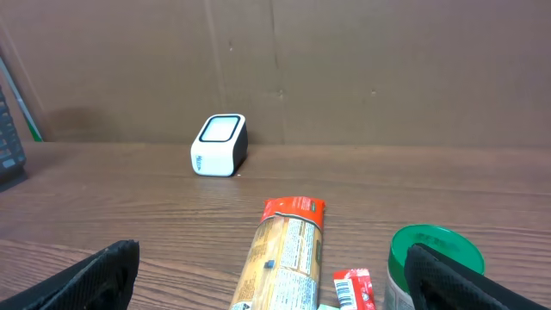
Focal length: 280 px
Input: Moving forward 70 mm along where it's aimed, does the hand stay short of the green-lidded jar?
[1] No
[2] Yes
Output: [2] Yes
Input: How far the fingers are from the package at pixel (278, 282)?
[1] 192 mm
[2] 276 mm
Output: [1] 192 mm
Input: Could you work out how far sideways the hand needs to shift to line up with the green-lidded jar?
[1] 140 mm left
[2] 140 mm right
Output: [2] 140 mm right
